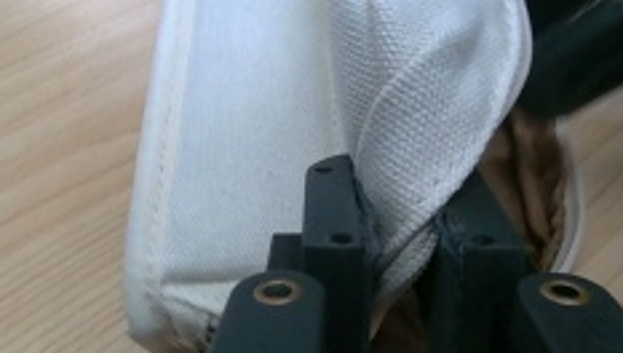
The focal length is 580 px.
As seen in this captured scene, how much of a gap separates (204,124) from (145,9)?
0.086m

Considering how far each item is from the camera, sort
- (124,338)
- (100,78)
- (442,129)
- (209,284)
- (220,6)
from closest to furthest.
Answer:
(442,129), (209,284), (124,338), (220,6), (100,78)

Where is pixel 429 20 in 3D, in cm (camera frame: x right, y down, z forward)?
(2.2, -2.9, 10.8)

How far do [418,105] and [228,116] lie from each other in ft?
0.241

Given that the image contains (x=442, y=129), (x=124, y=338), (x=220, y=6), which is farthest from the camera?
(x=220, y=6)

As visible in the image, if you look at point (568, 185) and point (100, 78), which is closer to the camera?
point (568, 185)

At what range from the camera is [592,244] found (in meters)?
0.160

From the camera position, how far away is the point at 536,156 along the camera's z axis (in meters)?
0.168

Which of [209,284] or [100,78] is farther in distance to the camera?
[100,78]

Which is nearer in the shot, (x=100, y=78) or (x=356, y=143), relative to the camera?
(x=356, y=143)

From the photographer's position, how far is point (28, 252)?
174 mm

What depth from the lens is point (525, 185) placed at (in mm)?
163

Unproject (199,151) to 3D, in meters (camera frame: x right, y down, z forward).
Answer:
(-0.030, -0.007, 0.158)

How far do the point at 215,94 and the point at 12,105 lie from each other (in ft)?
0.273

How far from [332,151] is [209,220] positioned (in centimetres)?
3.3

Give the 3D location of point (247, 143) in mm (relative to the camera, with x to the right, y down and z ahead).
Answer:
(-16, -9, 154)

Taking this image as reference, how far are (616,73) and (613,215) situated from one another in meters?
0.046

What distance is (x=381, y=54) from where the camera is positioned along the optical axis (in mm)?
108

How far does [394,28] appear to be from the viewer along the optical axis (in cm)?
10.9

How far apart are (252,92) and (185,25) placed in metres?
0.037

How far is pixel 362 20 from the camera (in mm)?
116

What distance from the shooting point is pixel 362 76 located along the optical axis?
112mm

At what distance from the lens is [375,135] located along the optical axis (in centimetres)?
10.4
